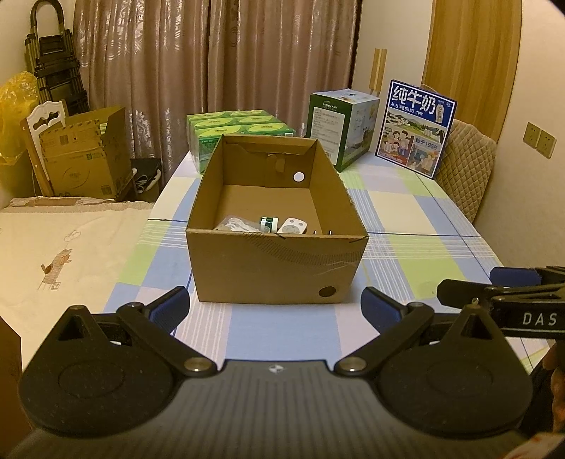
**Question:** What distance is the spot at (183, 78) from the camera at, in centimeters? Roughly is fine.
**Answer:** 140 cm

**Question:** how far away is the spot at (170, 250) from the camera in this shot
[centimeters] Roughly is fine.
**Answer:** 43 cm

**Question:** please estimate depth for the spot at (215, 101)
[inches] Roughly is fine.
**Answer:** 57 in

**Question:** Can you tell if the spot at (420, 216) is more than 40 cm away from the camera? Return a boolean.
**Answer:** True

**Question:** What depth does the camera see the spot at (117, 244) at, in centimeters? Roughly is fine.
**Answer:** 79 cm

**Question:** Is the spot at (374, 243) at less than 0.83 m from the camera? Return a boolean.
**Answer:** True

